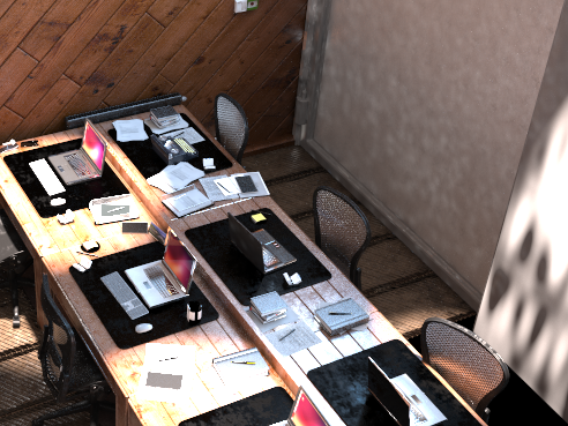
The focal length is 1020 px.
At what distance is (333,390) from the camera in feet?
19.5

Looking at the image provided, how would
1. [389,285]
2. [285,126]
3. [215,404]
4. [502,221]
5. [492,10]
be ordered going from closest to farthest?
[215,404] < [492,10] < [502,221] < [389,285] < [285,126]

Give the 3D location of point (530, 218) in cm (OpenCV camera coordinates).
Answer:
(154, 3, 660)

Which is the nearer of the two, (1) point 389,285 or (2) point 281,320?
(2) point 281,320

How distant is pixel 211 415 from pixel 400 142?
3.25 meters

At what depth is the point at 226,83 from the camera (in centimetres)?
862

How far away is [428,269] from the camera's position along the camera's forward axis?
8122mm

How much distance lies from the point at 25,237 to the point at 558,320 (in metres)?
3.52

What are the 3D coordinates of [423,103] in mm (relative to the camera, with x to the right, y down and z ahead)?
(1035, -823, 7771)

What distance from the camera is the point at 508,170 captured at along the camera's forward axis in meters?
7.15

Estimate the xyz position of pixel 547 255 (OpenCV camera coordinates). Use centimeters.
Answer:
(163, 26, 654)

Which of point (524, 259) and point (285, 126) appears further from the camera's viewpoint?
point (285, 126)

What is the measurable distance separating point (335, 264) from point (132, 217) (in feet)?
4.82

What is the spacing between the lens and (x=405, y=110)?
798 cm

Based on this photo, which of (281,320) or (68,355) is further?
(281,320)

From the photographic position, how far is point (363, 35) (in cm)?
821

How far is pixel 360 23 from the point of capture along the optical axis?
819 centimetres

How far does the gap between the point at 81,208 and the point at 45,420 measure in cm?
149

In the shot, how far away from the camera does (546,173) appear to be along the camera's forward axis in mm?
6367

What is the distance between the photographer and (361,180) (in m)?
8.75

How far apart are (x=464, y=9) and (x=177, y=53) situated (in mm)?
2341

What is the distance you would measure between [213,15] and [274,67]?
2.89 feet

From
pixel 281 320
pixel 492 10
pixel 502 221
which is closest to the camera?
pixel 281 320
